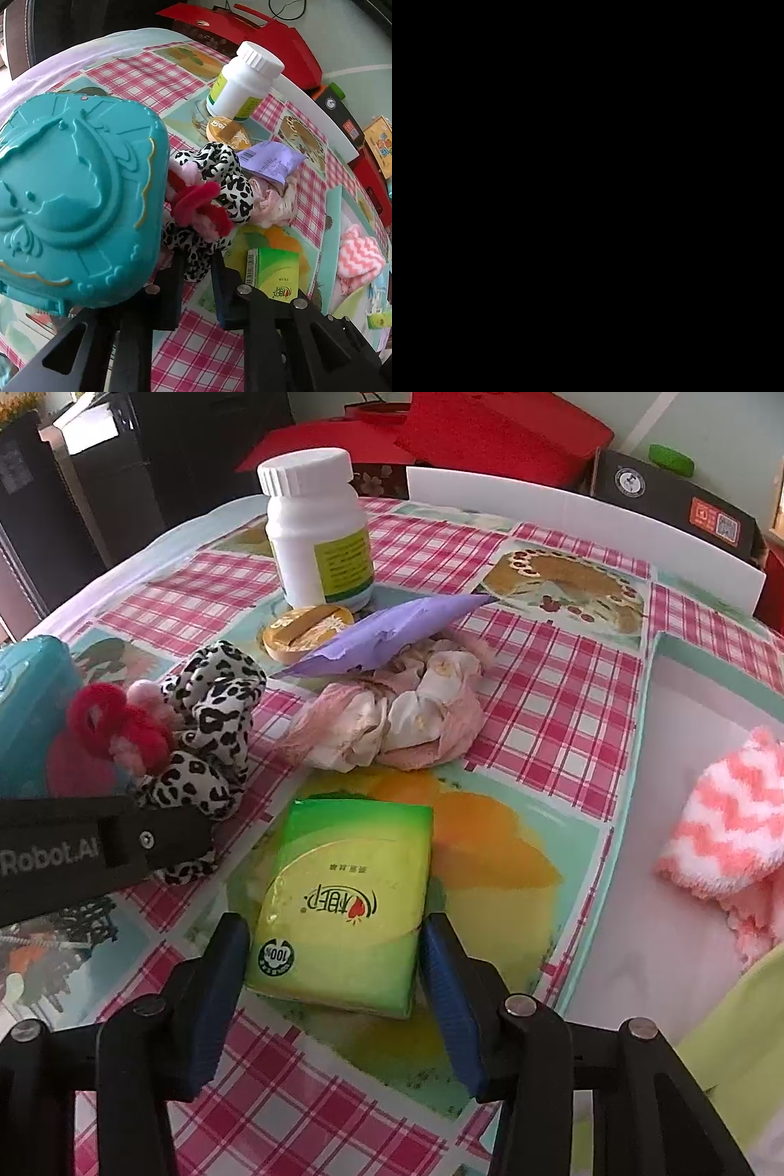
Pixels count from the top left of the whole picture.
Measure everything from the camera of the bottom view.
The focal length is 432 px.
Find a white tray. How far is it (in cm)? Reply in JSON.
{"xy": [693, 708], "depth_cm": 15.8}
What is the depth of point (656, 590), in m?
0.22
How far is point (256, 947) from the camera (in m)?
0.12
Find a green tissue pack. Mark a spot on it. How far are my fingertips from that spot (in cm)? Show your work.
Where the fingertips would meet: at (332, 928), depth ≈ 12.9 cm
Green tissue pack: at (350, 905), depth ≈ 11.7 cm
Ahead = object depth - fingertip depth = 11.7 - 12.9 = -1.2 cm
Right of the fingertips ≈ 0.5 cm
Down from the fingertips ≈ -1.0 cm
Distance = √(ahead² + right² + down²) = √((-1.2)² + 0.5² + (-1.0)²) = 1.6 cm
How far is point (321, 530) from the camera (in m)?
0.19
